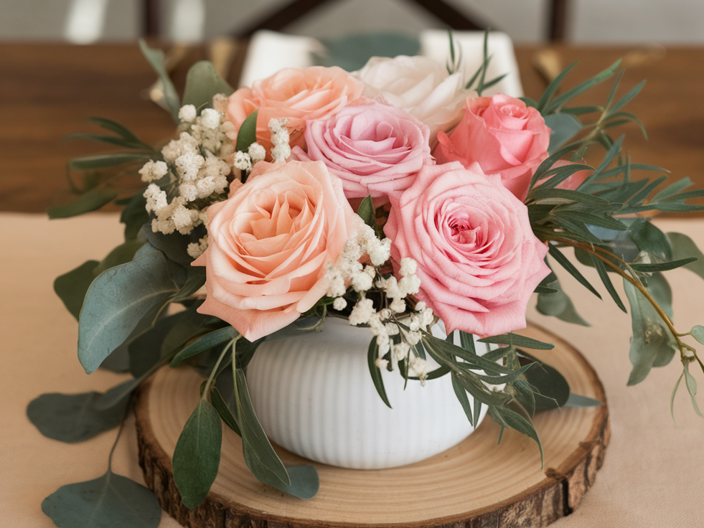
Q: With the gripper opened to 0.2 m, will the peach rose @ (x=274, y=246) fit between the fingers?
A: Yes.
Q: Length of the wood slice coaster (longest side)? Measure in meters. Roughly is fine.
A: 0.28 m.
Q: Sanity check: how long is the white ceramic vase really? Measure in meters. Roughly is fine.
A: 0.14 m.
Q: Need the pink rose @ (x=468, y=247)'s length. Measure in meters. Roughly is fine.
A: 0.10 m.
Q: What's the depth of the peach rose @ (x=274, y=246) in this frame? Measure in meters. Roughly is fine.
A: 0.61 m.
